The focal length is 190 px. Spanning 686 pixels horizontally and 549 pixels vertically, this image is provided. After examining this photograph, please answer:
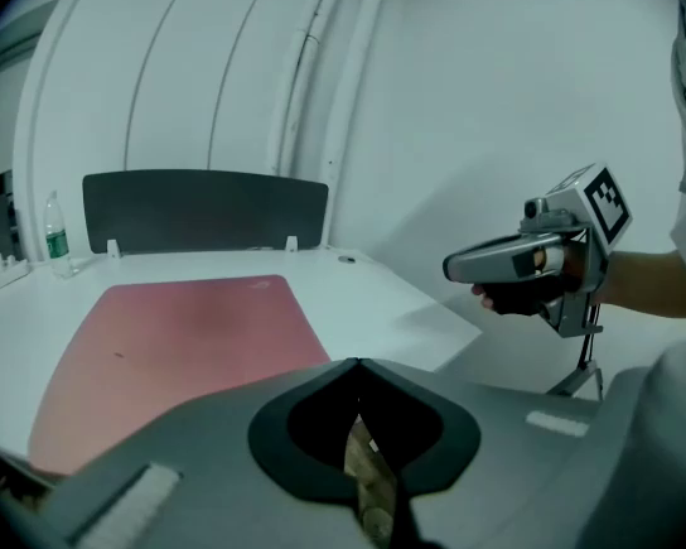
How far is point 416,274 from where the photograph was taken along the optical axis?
63.8cm

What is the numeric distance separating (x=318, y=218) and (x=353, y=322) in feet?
1.430

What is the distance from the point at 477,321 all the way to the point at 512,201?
352mm

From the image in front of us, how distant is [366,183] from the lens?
77.7 centimetres

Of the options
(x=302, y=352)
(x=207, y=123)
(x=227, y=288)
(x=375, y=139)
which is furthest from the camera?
(x=375, y=139)

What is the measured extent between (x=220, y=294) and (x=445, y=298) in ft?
2.036

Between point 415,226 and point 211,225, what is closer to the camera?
point 211,225

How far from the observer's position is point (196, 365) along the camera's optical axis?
21.6 centimetres

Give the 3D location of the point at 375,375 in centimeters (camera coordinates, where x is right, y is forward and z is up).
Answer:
(1.6, 9.2, -5.3)

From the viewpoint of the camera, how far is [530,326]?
356 mm

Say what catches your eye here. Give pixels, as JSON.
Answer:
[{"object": "mat", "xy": [177, 342]}]

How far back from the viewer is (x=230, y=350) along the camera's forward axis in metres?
0.257

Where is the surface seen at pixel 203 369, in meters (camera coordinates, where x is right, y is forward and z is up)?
(-0.191, 0.215, -0.129)

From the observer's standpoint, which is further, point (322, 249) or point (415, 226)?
point (322, 249)

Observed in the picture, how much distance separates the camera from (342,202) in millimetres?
802

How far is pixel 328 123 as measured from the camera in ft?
1.942

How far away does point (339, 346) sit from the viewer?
0.312 metres

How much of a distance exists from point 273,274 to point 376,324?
0.996 ft
